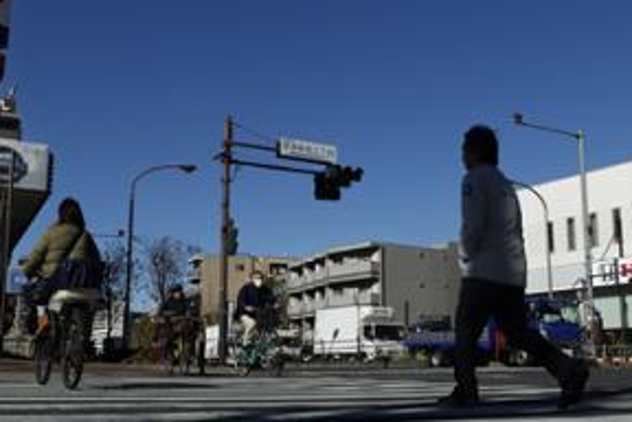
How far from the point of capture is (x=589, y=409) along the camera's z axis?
6129 mm

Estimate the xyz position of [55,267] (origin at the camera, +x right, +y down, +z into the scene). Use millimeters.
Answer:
(-2583, 571, 9314)

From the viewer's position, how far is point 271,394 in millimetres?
8403

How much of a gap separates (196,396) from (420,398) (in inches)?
77.9

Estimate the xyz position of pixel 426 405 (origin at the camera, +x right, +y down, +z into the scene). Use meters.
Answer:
(0.86, 1.49, 6.59)

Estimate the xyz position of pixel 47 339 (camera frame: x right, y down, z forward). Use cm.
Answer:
(-277, 135, 967)

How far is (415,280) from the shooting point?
79.3 m

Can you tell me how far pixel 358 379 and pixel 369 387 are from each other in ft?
12.2

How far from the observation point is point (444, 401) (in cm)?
625

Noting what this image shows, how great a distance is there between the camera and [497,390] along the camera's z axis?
911cm

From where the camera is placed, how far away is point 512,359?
28451mm

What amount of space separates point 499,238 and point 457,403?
1216 mm

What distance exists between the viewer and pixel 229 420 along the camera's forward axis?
530 cm

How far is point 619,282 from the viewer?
42041 mm

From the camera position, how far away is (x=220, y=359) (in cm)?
2670

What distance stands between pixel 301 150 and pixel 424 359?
1621 cm

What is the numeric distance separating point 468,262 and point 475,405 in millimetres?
1142
